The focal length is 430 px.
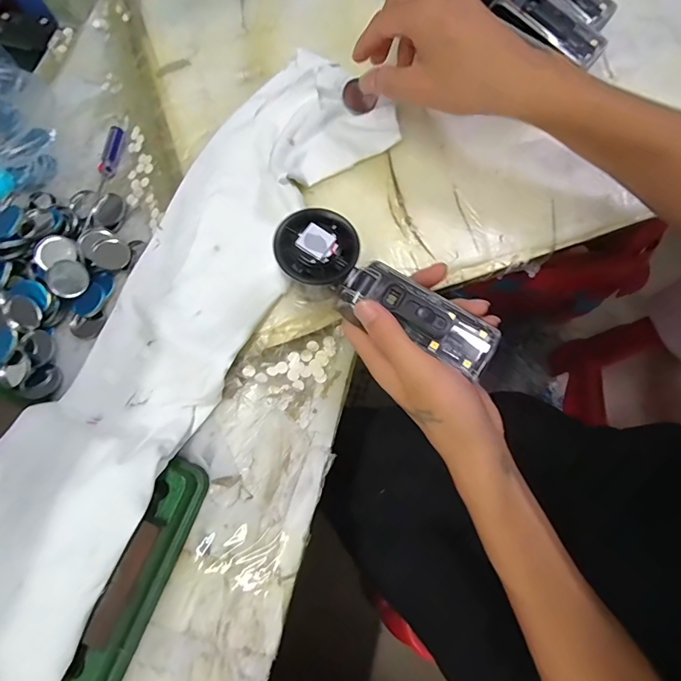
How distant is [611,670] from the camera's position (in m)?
0.263

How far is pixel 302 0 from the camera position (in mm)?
443

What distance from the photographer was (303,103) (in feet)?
1.266

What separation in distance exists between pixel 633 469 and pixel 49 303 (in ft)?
1.815

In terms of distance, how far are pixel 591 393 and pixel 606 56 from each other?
66.4 centimetres

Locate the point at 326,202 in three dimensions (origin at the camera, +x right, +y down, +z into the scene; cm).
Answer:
(-1.2, -12.0, 37.3)

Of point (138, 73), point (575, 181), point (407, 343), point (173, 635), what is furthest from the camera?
point (138, 73)

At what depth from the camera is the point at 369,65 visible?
1.285 ft

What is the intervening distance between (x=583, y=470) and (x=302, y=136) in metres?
0.420

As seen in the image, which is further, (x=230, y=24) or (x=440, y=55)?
(x=230, y=24)

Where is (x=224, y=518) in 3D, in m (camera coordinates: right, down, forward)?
(-0.087, 0.134, 0.322)

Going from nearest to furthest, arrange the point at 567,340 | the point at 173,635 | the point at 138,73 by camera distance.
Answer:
the point at 173,635 < the point at 138,73 < the point at 567,340

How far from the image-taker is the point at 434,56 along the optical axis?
1.028 ft

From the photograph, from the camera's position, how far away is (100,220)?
15.56 inches

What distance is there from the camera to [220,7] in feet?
1.455

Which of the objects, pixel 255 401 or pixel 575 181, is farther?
pixel 575 181

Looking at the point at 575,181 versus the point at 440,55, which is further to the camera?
the point at 575,181

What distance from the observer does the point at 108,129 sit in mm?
432

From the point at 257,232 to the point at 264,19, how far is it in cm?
24.7

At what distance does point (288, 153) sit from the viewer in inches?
14.69

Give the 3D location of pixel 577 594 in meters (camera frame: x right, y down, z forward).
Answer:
(0.151, 0.162, 0.274)

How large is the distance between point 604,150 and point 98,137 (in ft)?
1.495

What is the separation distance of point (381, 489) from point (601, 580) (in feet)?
0.705
